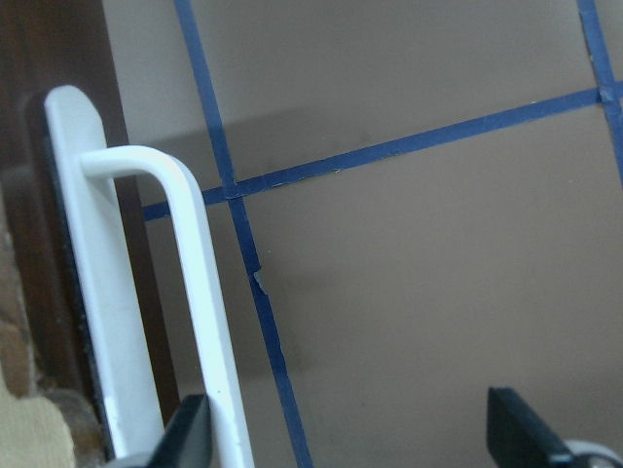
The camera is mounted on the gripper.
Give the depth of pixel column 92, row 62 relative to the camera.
Approximately 6.3 inches.
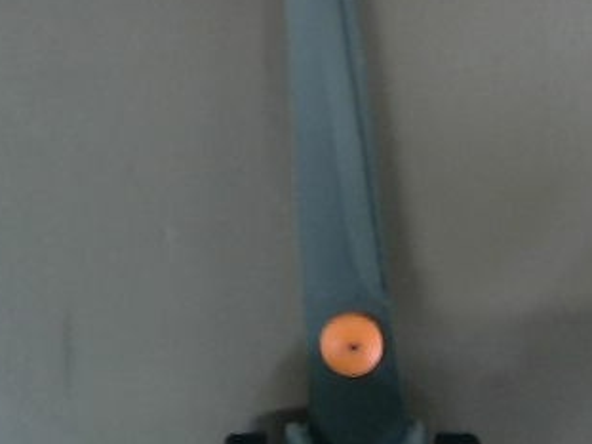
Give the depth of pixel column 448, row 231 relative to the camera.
Approximately 6.0 inches.
